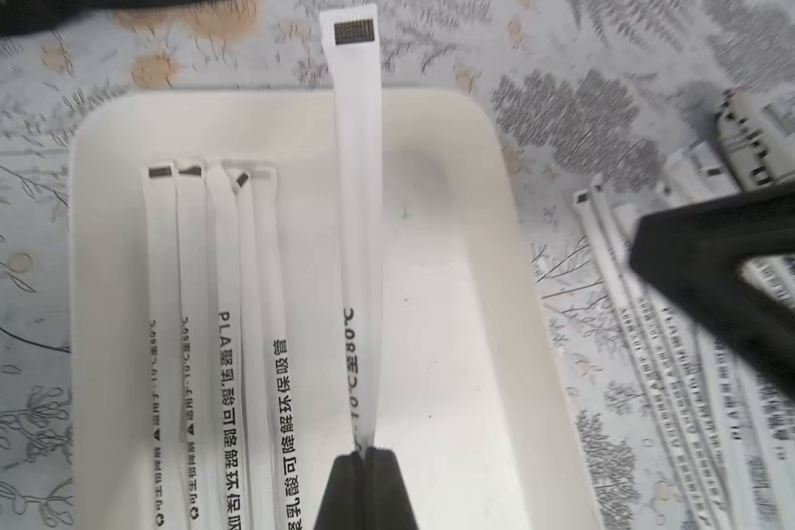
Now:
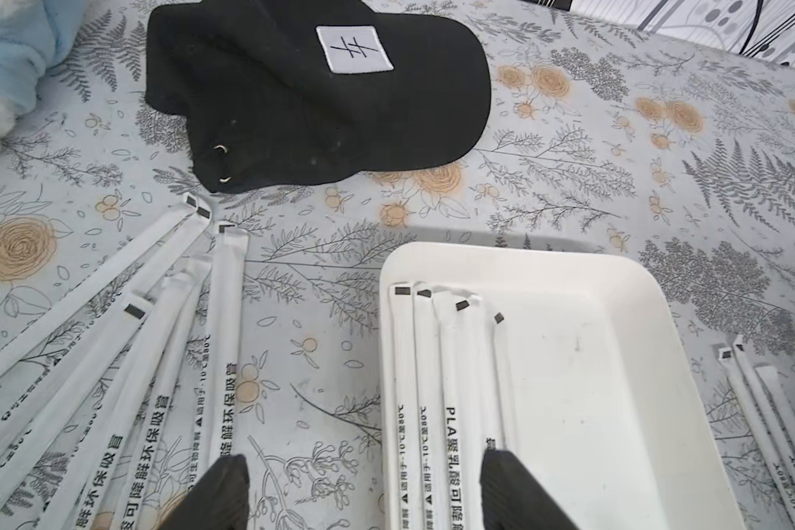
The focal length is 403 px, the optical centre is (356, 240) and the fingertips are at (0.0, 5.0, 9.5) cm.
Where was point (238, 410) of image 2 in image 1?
out of view
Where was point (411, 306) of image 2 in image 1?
[172, 191]
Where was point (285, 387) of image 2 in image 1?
out of view
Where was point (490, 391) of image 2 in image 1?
[277, 282]
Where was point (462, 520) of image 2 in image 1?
[237, 445]
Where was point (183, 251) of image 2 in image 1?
out of view
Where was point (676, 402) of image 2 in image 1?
[508, 257]
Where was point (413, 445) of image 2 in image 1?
[170, 368]
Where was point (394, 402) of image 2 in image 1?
[145, 318]
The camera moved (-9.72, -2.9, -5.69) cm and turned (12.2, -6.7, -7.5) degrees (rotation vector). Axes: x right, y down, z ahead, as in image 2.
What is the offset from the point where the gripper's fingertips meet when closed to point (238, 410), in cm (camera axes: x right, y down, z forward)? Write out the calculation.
Same point in image 1: out of view, so can't triangulate
Depth ≈ 21.9 cm
Right of the camera ≈ -6.5 cm
Down from the camera ≈ 8.6 cm
Offset = (right, down, depth) - fingertips = (-6.5, 8.6, 21.9) - (0.0, 5.0, 9.5) = (-6.5, 3.6, 12.4) cm
Between the fingers? no
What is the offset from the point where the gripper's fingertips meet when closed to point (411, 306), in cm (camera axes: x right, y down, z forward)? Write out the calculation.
Same point in image 1: (172, 191)
Lens distortion: small
Without the rotation = (172, 191) rotated by (-12.2, 6.7, 7.5) degrees = (230, 258)
Parallax in x = 230 - 411 = -181 px
Pixels from centre = 230 - 356 = -126 px
Depth = (focal length · move right - pixels from centre · move ahead) / parallax = (403 · (-9.72) - (-126) · (-5.69)) / (-181) = (-3917.16 - 716.94) / (-181) = -4634.1 / (-181) = 25.6 cm
Right of the camera ≈ 3.5 cm
Down from the camera ≈ 3.9 cm
Offset = (right, down, depth) - fingertips = (3.5, 3.9, 25.6) - (0.0, 5.0, 9.5) = (3.5, -1.1, 16.1) cm
Between the fingers? no
